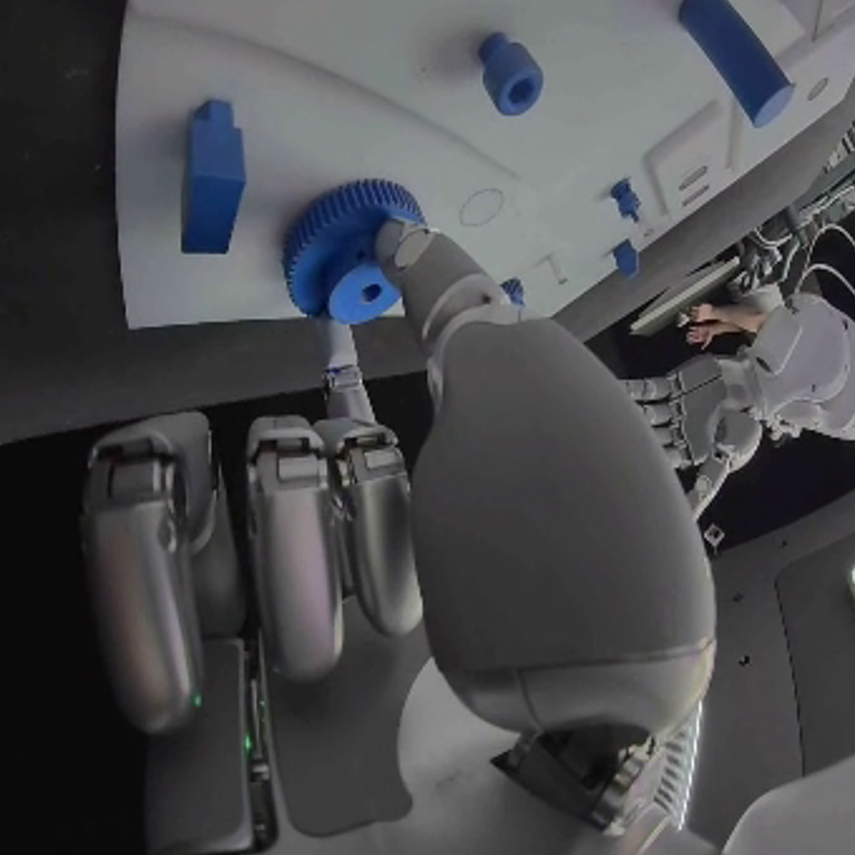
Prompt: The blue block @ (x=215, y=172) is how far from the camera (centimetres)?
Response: About 5.8 cm from the camera.

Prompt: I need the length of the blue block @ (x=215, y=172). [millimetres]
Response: Approximately 31 mm.

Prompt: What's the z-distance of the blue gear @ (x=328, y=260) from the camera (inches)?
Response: That's 4.8 in.

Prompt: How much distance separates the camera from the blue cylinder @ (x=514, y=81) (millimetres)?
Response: The blue cylinder @ (x=514, y=81) sits about 63 mm away.

